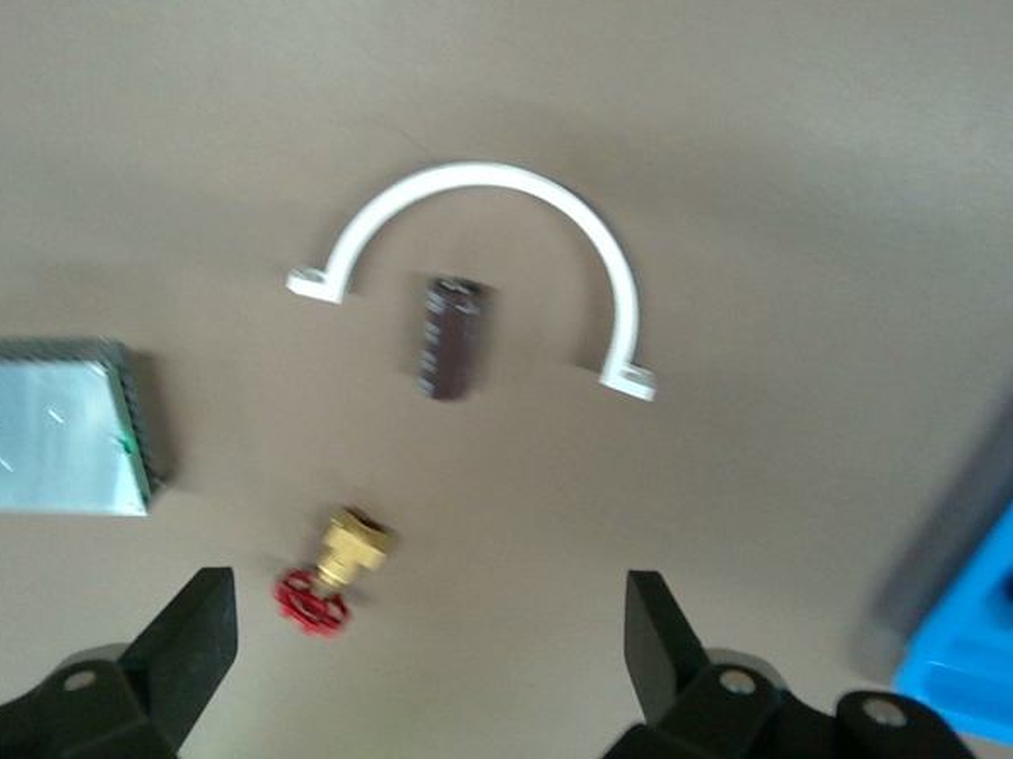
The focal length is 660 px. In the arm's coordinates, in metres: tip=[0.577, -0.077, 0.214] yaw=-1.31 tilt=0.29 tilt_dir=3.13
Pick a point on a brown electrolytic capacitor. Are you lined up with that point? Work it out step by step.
Brown electrolytic capacitor: at (451, 335)
Where the gripper would land: (483, 327)
Offset right in the picture ≈ -0.014 m
Offset up in the picture ≈ 0.004 m
Picture right, in the arm's axes = (cos(yaw), sin(yaw)) = (cos(-1.31), sin(-1.31)) = (0.258, -0.966)
Picture up, in the arm's axes = (-sin(yaw), cos(yaw)) = (0.966, 0.258)
Move = offset right · picture right + offset up · picture up = -0.014 · (0.258, -0.966) + 0.004 · (0.966, 0.258) = (0.000, 0.015) m
Target = tip + move = (0.577, -0.077) + (0.000, 0.015) = (0.577, -0.062) m
Distance to move = √(0.000² + 0.015²) = 0.015 m
Lined up (within 0.02 m)? 0.015 < 0.02, so yes
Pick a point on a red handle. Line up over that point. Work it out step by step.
Red handle: at (313, 606)
Where the gripper would land: (483, 327)
Offset right in the picture ≈ -0.109 m
Offset up in the picture ≈ -0.179 m
Picture right, in the arm's axes = (cos(yaw), sin(yaw)) = (cos(-1.31), sin(-1.31)) = (0.258, -0.966)
Picture up, in the arm's axes = (-sin(yaw), cos(yaw)) = (0.966, 0.258)
Move = offset right · picture right + offset up · picture up = -0.109 · (0.258, -0.966) + (-0.179) · (0.966, 0.258) = (-0.201, 0.059) m
Target = tip + move = (0.577, -0.077) + (-0.201, 0.059) = (0.376, -0.018) m
Distance to move = √((-0.201)² + 0.059²) = 0.209 m
Lined up to begin with (within 0.02 m)? 0.209 ≥ 0.02, so no
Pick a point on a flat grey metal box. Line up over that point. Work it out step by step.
Flat grey metal box: at (36, 428)
Where the gripper would land: (483, 327)
Offset right in the picture ≈ -0.255 m
Offset up in the picture ≈ -0.050 m
Picture right, in the arm's axes = (cos(yaw), sin(yaw)) = (cos(-1.31), sin(-1.31)) = (0.258, -0.966)
Picture up, in the arm's axes = (-sin(yaw), cos(yaw)) = (0.966, 0.258)
Move = offset right · picture right + offset up · picture up = -0.255 · (0.258, -0.966) + (-0.050) · (0.966, 0.258) = (-0.114, 0.233) m
Target = tip + move = (0.577, -0.077) + (-0.114, 0.233) = (0.463, 0.156) m
Distance to move = √((-0.114)² + 0.233²) = 0.259 m
Lined up to begin with (within 0.02 m)? 0.259 ≥ 0.02, so no
